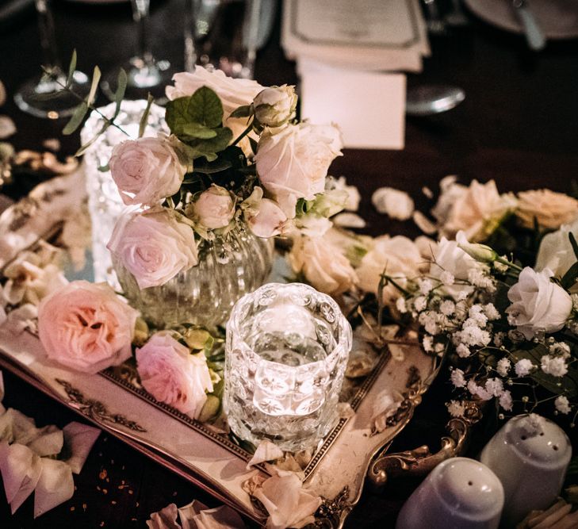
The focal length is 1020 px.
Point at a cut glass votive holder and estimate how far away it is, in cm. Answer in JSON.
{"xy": [285, 366], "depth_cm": 59.9}
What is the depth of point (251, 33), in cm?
102.1
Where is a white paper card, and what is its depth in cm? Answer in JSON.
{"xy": [356, 105], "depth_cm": 93.8}
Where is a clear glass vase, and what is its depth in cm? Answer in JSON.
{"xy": [204, 282], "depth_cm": 66.1}
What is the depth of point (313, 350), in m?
0.66
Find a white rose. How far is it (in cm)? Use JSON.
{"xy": [224, 93], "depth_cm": 58.7}
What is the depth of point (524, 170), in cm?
88.3
